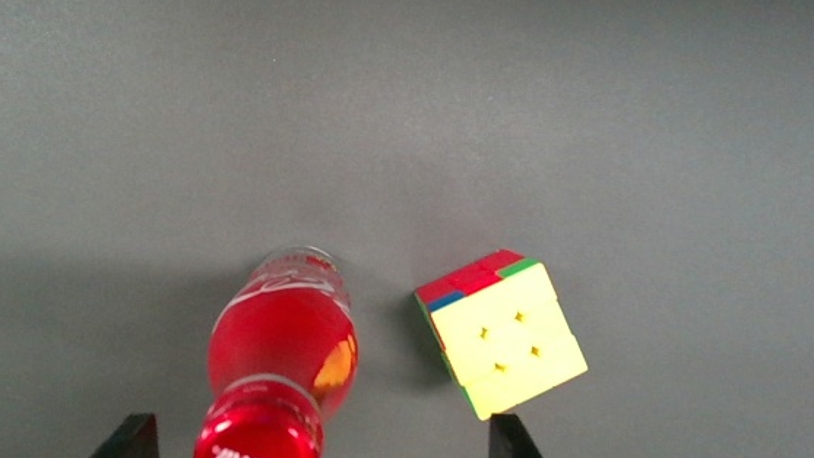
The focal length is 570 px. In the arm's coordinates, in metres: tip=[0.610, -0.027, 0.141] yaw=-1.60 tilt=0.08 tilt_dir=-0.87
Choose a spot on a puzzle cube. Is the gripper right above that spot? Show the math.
Puzzle cube: at (501, 332)
Where the gripper would land: (317, 423)
Error right in the picture ≈ 0.082 m
Error up in the picture ≈ -0.002 m
Picture right, in the arm's axes = (cos(yaw), sin(yaw)) = (cos(-1.60), sin(-1.60)) = (-0.029, -1.000)
Picture up, in the arm's axes = (-sin(yaw), cos(yaw)) = (1.000, -0.029)
Move = error right × picture right + error up × picture up = 0.082 × (-0.029, -1.000) + (-0.002) × (1.000, -0.029) = (-0.004, -0.082) m
Goal = tip + move = (0.610, -0.027) + (-0.004, -0.082) = (0.606, -0.109) m
Length of the move = √((-0.004)² + (-0.082)²) = 0.082 m
Lined up (within 0.02 m)? 0.082 ≥ 0.02, so no
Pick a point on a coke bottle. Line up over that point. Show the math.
Coke bottle: at (274, 400)
Where the gripper would land: (317, 423)
Error right in the picture ≈ -0.009 m
Error up in the picture ≈ 0.016 m
Picture right, in the arm's axes = (cos(yaw), sin(yaw)) = (cos(-1.60), sin(-1.60)) = (-0.029, -1.000)
Picture up, in the arm's axes = (-sin(yaw), cos(yaw)) = (1.000, -0.029)
Move = error right × picture right + error up × picture up = -0.009 × (-0.029, -1.000) + 0.016 × (1.000, -0.029) = (0.016, 0.009) m
Goal = tip + move = (0.610, -0.027) + (0.016, 0.009) = (0.626, -0.018) m
Length of the move = √(0.016² + 0.009²) = 0.018 m
Lined up to begin with (within 0.02 m)? 0.018 < 0.02, so yes
